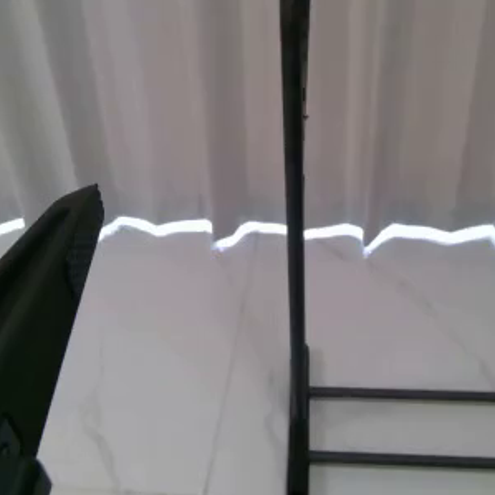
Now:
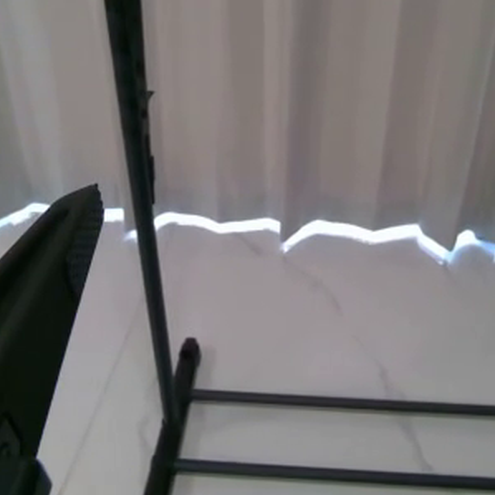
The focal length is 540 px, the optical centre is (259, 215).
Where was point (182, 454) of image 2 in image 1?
[311, 446]
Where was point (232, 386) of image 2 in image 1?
[345, 383]
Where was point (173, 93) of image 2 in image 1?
[255, 107]
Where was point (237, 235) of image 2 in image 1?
[319, 241]
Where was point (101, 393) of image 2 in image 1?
[224, 393]
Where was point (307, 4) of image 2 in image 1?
[391, 21]
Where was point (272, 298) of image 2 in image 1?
[364, 300]
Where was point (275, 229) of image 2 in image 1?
[356, 234]
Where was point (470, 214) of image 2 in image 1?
out of view
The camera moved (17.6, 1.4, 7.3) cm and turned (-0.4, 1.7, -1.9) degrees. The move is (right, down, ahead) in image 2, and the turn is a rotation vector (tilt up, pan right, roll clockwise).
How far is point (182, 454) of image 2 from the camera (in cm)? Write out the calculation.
Match in image 1: (311, 446)
Lens distortion: small
Corrected for the turn = (311, 446) rotated by (0.4, -1.7, 1.9) degrees = (287, 442)
Disparity in x = 287 - 182 = 105 px
Pixels from centre = 287 - 259 = 28 px
Depth = (focal length × move right - pixels from centre × move ahead) / disparity = (540 × 17.6 - 28 × 7.3) / 105 = (9504 - 204.4) / 105 = 9299.6 / 105 = 88.6 cm
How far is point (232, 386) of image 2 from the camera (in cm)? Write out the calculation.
Match in image 1: (345, 383)
Lens distortion: small
Corrected for the turn = (345, 383) rotated by (0.4, -1.7, 1.9) degrees = (323, 381)
Disparity in x = 323 - 232 = 91 px
Pixels from centre = 323 - 259 = 64 px
Depth = (focal length × move right - pixels from centre × move ahead) / disparity = (540 × 17.6 - 64 × 7.3) / 91 = (9504 - 467.2) / 91 = 9036.8 / 91 = 99.3 cm
